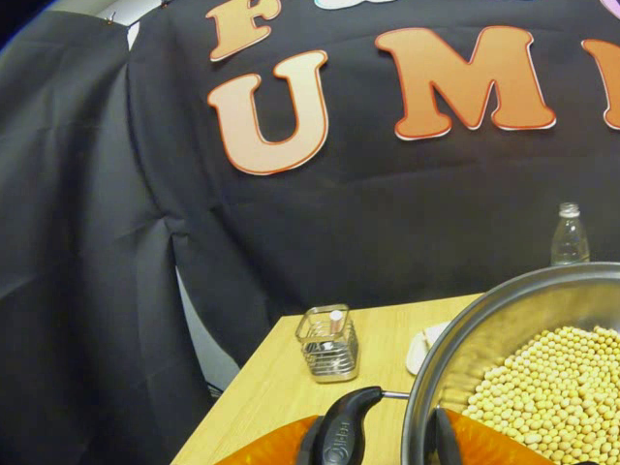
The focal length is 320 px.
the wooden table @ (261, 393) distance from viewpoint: 37 cm
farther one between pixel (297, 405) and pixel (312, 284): pixel (312, 284)
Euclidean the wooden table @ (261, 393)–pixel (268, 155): 54 cm
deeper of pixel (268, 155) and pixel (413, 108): pixel (268, 155)
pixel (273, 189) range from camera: 70 cm
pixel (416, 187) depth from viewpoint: 60 cm
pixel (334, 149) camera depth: 63 cm
